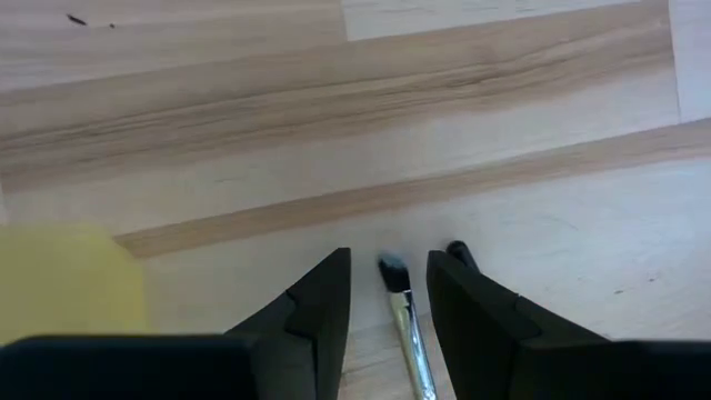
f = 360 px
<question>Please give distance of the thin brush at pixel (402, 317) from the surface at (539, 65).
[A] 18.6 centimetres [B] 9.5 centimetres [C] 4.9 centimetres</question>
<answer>[B]</answer>
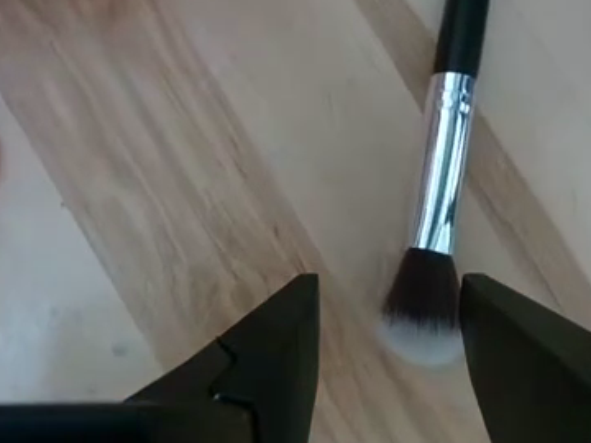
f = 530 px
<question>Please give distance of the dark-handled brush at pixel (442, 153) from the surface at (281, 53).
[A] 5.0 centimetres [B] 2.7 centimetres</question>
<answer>[A]</answer>
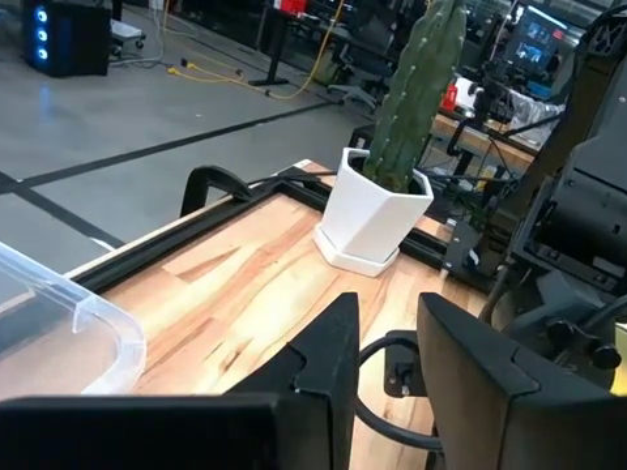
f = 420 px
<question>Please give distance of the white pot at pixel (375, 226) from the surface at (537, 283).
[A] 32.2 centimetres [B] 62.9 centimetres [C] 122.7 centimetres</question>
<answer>[A]</answer>
